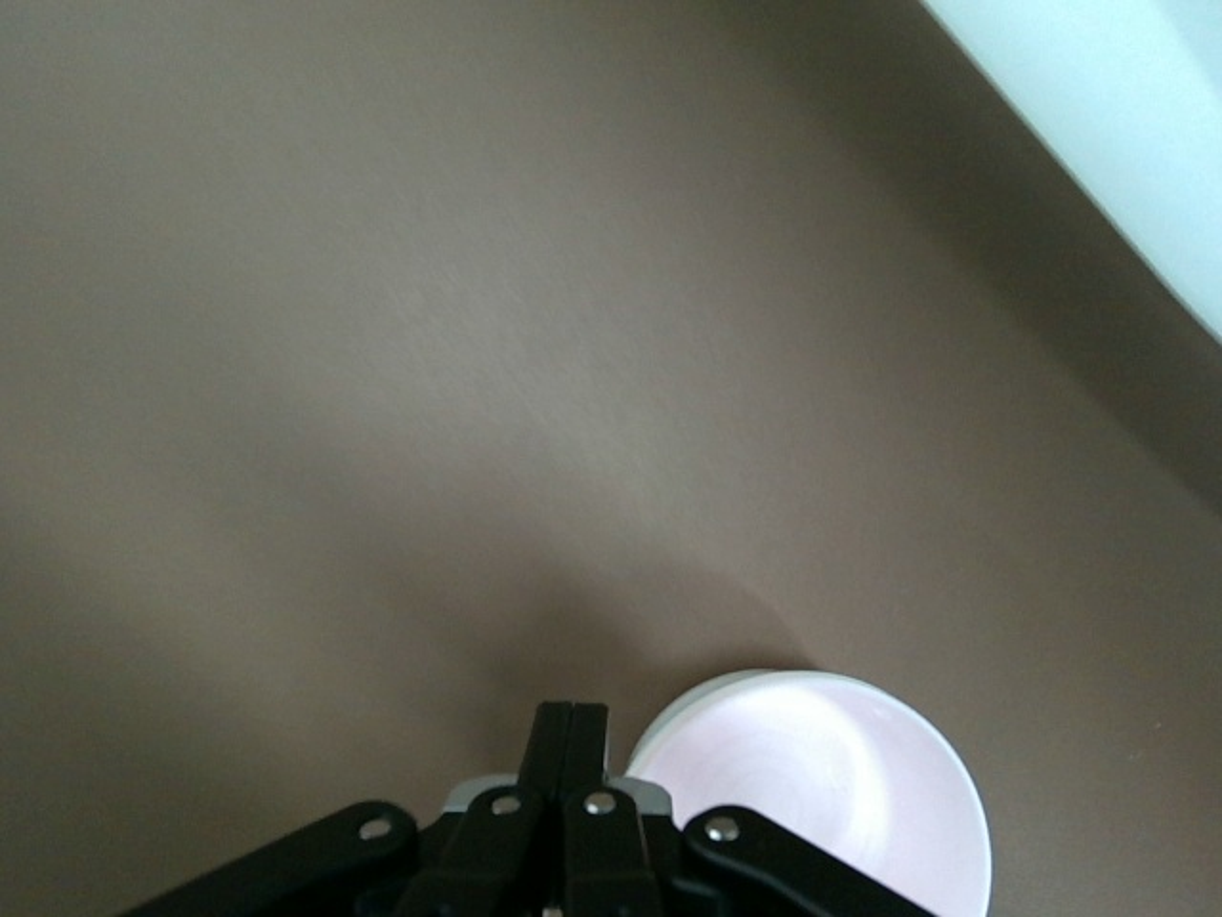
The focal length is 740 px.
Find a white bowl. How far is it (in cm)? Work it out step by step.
Pixel: (816, 749)
Edges: (661, 714), (985, 829)
Size in pixels = √((985 - 661)² + (829 - 714)²) = 344 px
Physical size ≈ 11.1 cm
Distance = focal length · physical size / size in pixels = 740 · 11.1 / 344 = 23.9 cm
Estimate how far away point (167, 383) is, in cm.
24.1
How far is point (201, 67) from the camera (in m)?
0.240
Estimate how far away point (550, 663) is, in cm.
25.5
